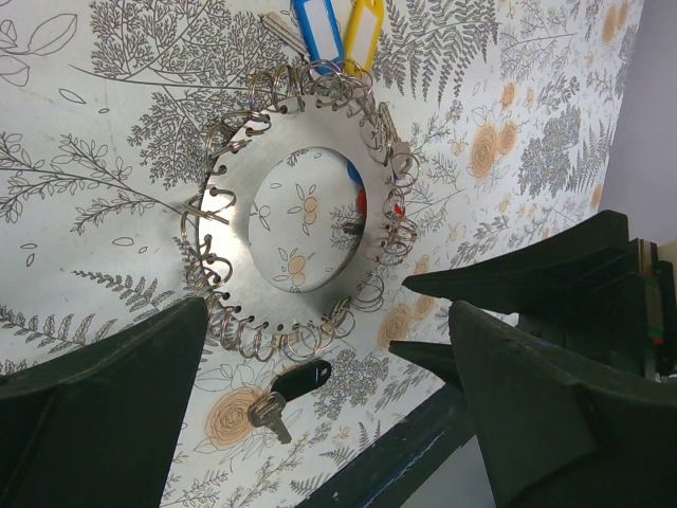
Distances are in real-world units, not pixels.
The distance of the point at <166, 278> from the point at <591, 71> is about 20.7 inches.
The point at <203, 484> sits 9.7 inches from the camera.
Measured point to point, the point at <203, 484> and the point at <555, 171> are 18.8 inches apart.
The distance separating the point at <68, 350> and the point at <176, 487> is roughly 4.3 inches.
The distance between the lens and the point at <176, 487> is 9.2 inches.
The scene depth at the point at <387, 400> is 14.4 inches.
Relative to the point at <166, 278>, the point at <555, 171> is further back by 11.3 inches.
